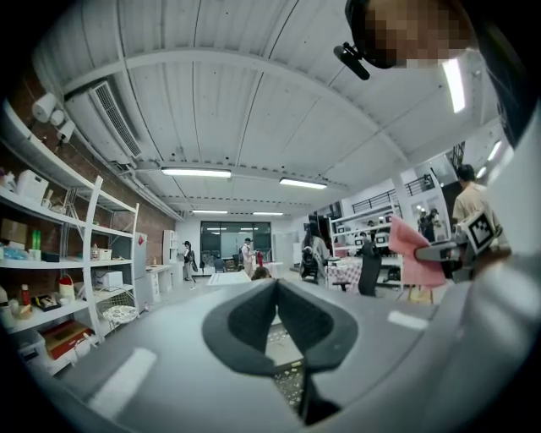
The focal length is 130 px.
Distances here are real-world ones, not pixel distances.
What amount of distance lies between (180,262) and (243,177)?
12.909 feet

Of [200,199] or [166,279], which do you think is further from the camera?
[200,199]

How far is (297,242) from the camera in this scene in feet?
19.146

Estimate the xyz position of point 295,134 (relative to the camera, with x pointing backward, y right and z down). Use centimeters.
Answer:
(-181.1, 33.7, -129.0)

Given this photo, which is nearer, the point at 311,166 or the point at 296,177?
the point at 311,166

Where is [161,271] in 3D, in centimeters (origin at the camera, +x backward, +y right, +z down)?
(-247.2, -289.7, 141.6)

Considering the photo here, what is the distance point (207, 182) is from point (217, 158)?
3.367 ft

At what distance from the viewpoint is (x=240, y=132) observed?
5.536ft

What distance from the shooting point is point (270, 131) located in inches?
67.98

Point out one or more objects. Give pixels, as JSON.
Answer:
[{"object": "cloth", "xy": [412, 252]}]

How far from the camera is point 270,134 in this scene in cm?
178.9

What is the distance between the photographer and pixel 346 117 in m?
1.441

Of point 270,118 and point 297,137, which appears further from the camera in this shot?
point 297,137

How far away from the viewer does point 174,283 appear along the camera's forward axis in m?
3.320

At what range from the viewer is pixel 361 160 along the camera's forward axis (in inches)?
95.40

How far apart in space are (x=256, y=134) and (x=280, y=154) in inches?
25.13

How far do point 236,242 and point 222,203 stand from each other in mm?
1852

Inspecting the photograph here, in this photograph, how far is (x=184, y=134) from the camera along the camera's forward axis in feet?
4.942
